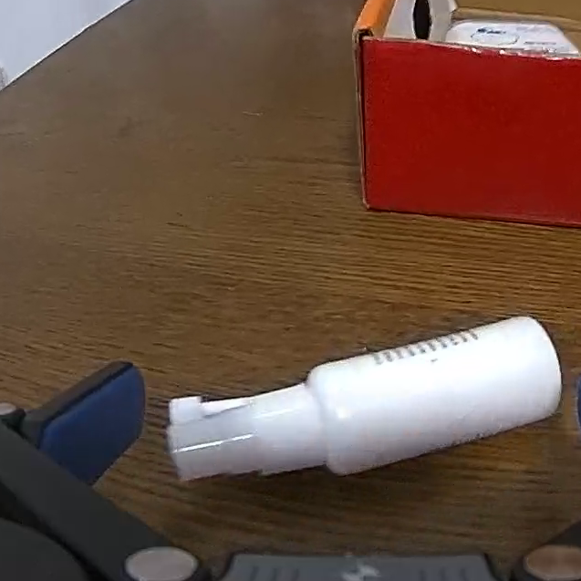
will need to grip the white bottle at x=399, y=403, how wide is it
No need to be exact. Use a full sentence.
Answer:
The white bottle at x=399, y=403 is roughly 3 cm across.
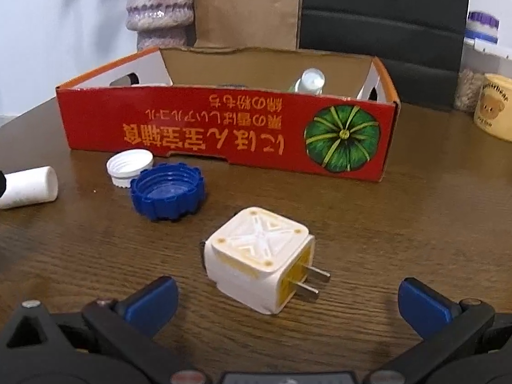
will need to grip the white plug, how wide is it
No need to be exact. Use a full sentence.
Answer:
The white plug is roughly 5 cm across.
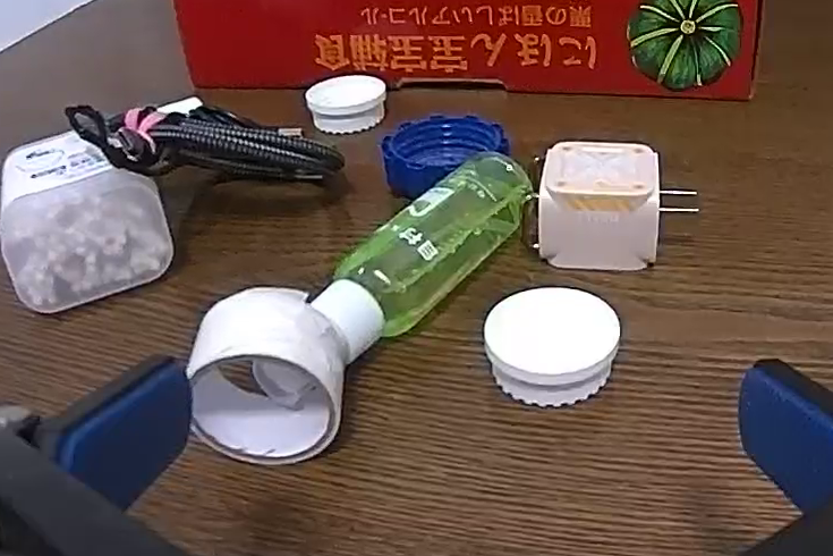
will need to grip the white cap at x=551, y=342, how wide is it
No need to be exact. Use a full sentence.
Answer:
The white cap at x=551, y=342 is roughly 4 cm across.
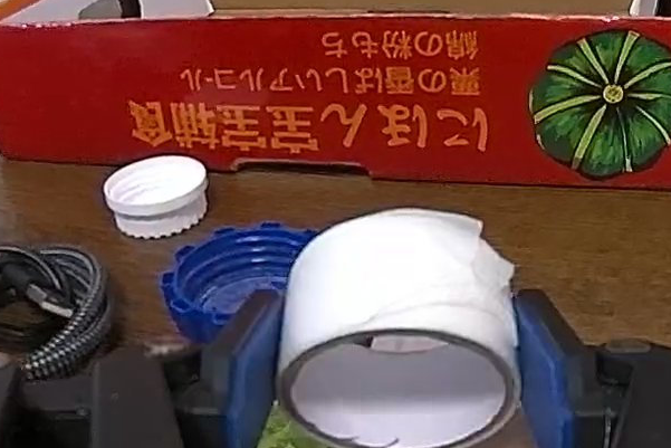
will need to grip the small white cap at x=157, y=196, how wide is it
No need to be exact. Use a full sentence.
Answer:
The small white cap at x=157, y=196 is roughly 4 cm across.
